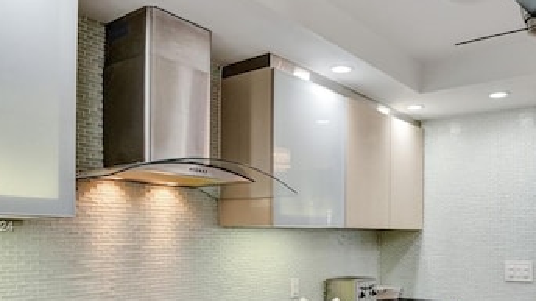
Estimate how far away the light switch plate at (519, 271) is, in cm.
338.3
